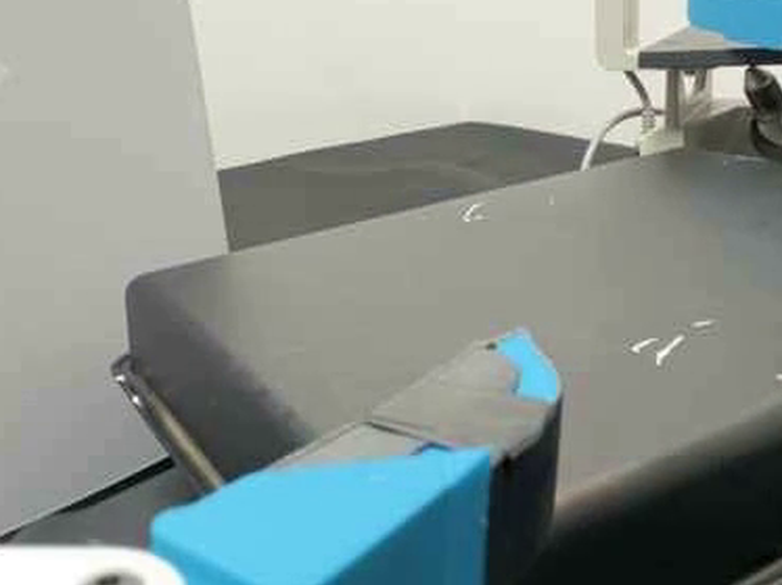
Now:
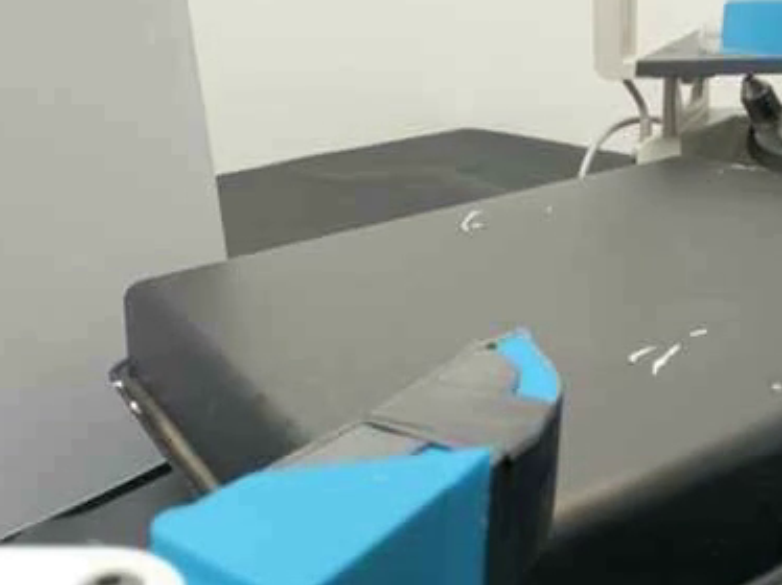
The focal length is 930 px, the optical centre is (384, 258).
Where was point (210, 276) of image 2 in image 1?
[211, 271]
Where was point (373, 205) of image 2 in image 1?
[375, 199]
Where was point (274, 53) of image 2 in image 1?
[276, 47]
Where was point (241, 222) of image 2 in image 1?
[242, 217]
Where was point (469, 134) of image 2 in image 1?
[471, 128]
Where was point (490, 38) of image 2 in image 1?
[491, 31]
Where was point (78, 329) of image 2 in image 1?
[80, 323]
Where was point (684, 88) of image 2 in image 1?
[687, 79]
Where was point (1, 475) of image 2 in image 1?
[3, 469]
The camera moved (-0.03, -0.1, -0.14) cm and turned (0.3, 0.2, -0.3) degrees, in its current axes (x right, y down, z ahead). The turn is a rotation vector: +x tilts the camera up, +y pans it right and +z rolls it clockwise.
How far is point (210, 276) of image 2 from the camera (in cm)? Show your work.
In image 1: (211, 271)
Lens distortion: small
Corrected for the turn = (211, 271) rotated by (-0.3, -0.2, 0.3) degrees = (208, 275)
Shift in x = 208 − 210 = -2 px, too small to triangulate
Depth by eye ≈ 44.4 cm
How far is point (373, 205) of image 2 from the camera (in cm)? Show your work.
In image 1: (375, 199)
Lens distortion: small
Corrected for the turn = (375, 199) rotated by (-0.3, -0.2, 0.3) degrees = (372, 204)
Shift in x = 372 − 373 = -1 px, too small to triangulate
Depth by eye ≈ 107.0 cm
